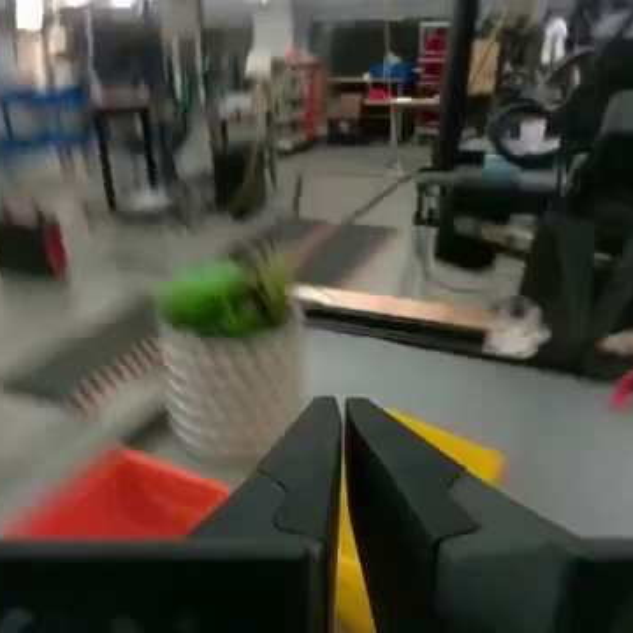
To reach the orange basket @ [134, 498] from the image centre, should the gripper move away from or towards the image's left edge?
Towards
Would a gripper entering from the left border of the photo reach the orange basket @ [134, 498] sooner than one entering from the right border?
Yes
